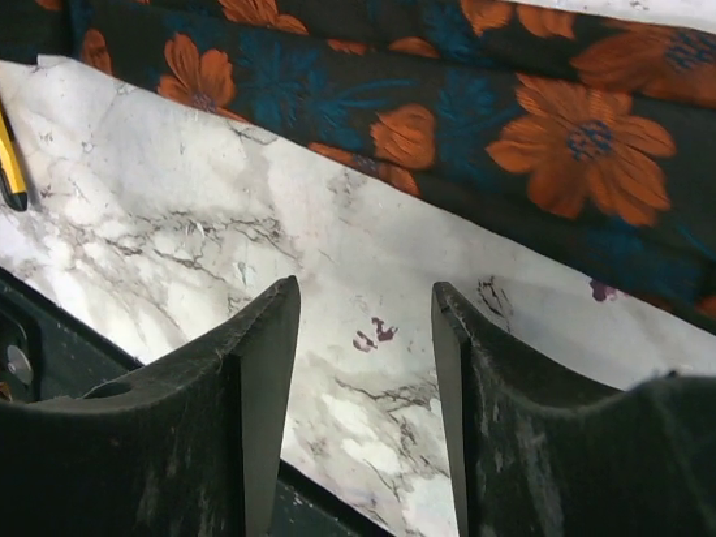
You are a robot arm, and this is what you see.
- left or right to line up w/ the yellow marker?
1) right
2) left
- 2
- Is the yellow marker still farther away than 2 inches along the line the tool tip is pointing?
1) Yes
2) No
- 1
